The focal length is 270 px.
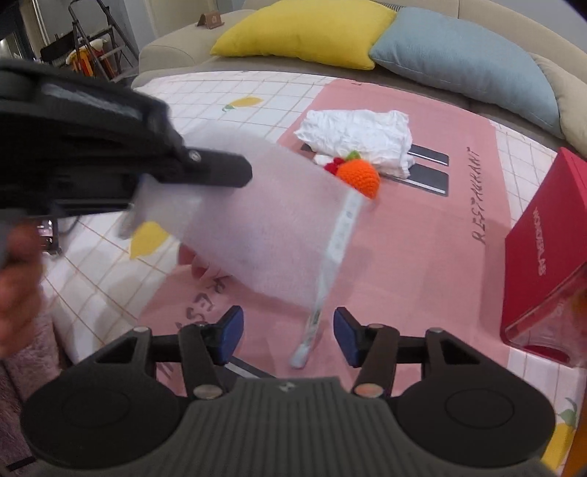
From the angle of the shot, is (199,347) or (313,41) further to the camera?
(313,41)

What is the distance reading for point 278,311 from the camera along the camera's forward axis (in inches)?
7.83

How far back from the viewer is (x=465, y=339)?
169 mm

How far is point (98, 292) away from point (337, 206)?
23.0 centimetres

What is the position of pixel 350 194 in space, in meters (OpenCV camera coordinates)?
(0.038, -0.034, 0.168)

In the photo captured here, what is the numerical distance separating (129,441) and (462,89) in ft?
1.96

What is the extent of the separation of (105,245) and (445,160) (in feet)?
1.32

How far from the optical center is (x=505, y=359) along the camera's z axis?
0.503ft

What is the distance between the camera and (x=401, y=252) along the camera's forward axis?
21.8 centimetres

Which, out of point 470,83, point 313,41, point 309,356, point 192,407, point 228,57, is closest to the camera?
point 192,407

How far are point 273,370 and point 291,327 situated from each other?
34 mm

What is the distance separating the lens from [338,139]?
0.26 m

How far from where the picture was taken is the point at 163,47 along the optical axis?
0.65 m

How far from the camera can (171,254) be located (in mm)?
236

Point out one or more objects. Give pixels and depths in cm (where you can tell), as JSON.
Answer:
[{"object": "orange crochet fruit", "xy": [357, 178], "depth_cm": 22.6}, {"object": "mesh bag", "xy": [264, 228]}, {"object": "crumpled white cloth", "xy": [360, 137], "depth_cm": 25.4}, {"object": "red box", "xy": [542, 257]}]

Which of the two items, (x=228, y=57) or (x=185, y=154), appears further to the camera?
(x=228, y=57)

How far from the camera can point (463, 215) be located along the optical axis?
234 mm

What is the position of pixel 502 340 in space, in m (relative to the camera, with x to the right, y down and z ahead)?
(0.169, 0.074, 0.162)
